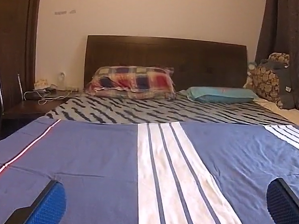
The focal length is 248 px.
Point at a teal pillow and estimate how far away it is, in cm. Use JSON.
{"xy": [219, 93], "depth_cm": 186.0}
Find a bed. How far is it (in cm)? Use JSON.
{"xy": [95, 175], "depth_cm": 63.0}
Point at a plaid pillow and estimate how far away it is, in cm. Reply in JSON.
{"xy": [131, 80], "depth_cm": 181.8}
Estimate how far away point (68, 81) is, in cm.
219.2
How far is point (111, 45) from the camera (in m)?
2.11
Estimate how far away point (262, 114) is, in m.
1.54
